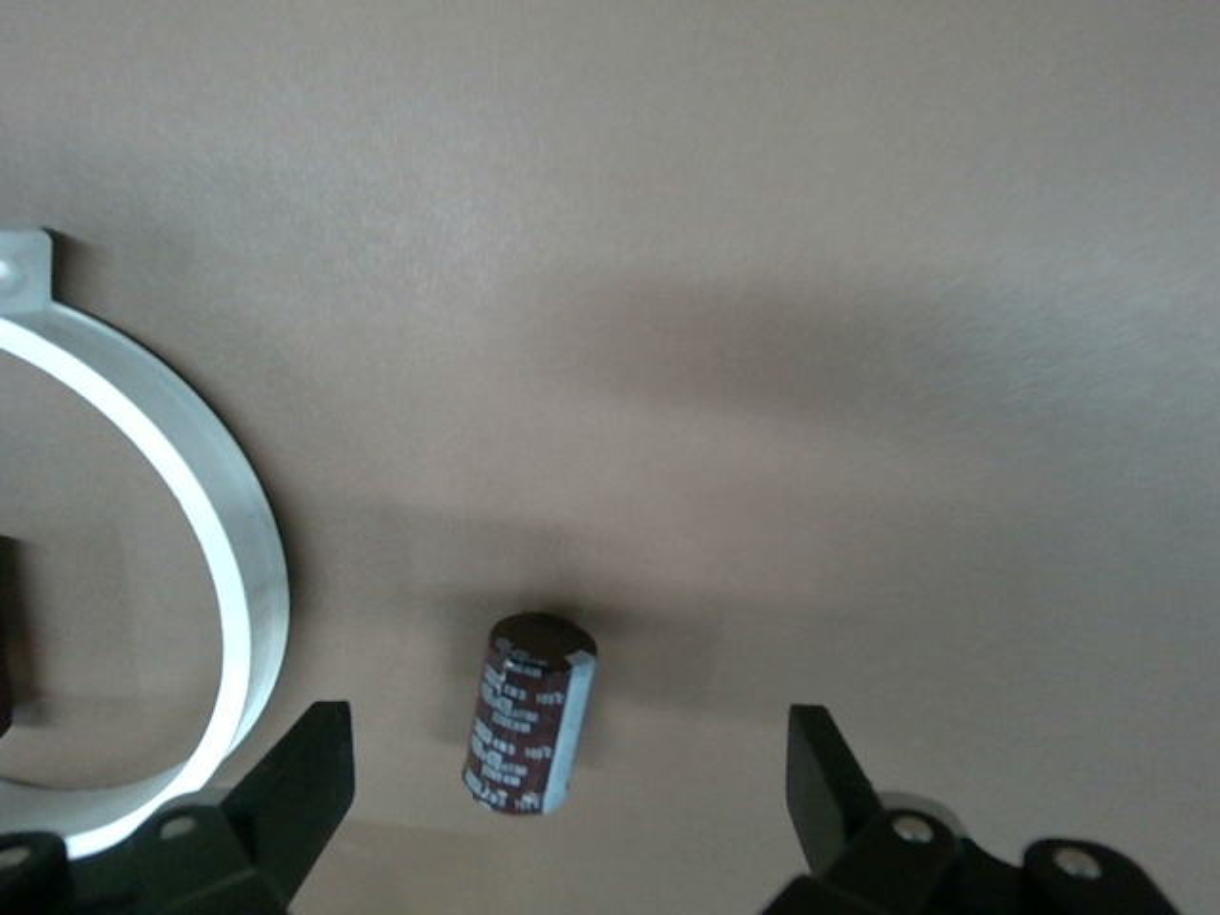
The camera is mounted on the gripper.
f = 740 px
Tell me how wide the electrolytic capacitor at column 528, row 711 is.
1.1 in
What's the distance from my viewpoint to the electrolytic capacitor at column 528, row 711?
7.5 in
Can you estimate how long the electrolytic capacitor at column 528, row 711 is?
2.1 in
